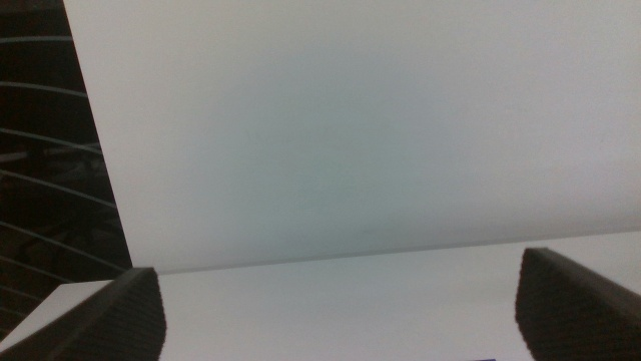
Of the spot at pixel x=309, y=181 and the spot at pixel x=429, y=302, the spot at pixel x=309, y=181 is higher.
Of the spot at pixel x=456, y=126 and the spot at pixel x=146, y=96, the spot at pixel x=456, y=126 is lower.
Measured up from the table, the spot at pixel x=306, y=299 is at 0.000 meters.
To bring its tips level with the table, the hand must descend 0.237 meters.
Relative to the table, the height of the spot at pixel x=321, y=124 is 0.179 meters.
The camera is 0.303 meters above the table.
